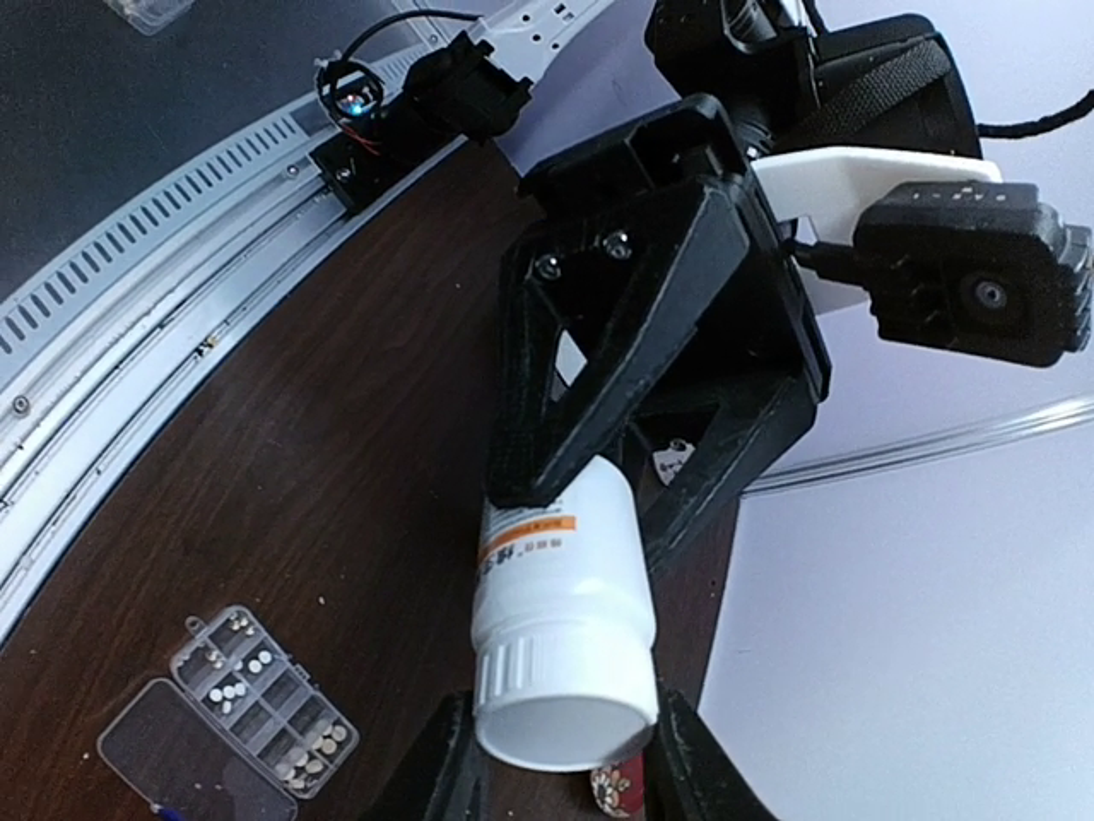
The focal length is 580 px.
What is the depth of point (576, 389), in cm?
11.1
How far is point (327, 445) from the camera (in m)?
0.395
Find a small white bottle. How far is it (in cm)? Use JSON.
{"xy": [564, 625], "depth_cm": 8.5}
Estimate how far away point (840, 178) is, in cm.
12.8
